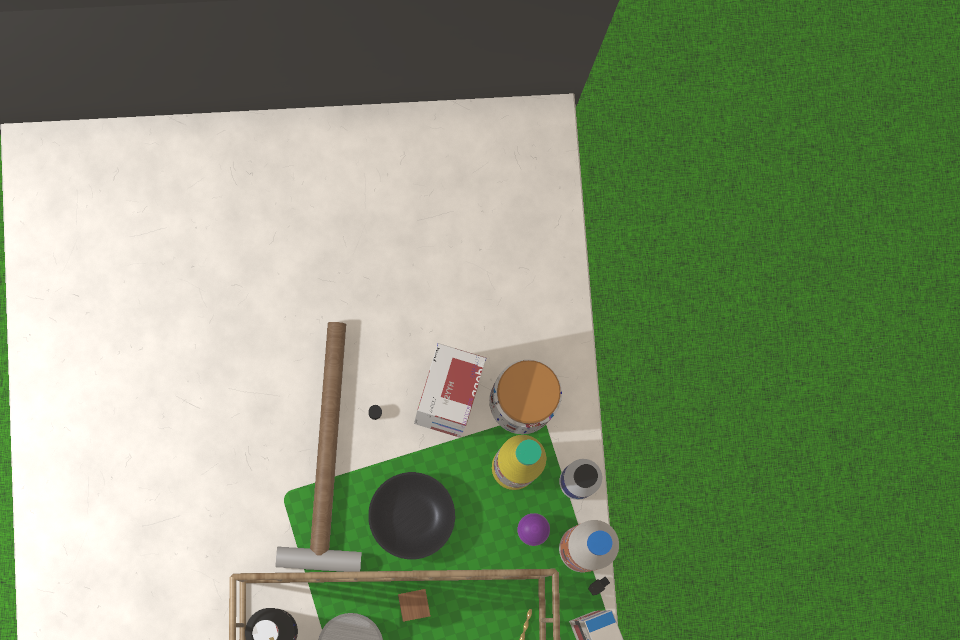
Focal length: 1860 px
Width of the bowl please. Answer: 0.1m
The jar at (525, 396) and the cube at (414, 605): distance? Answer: 0.3m
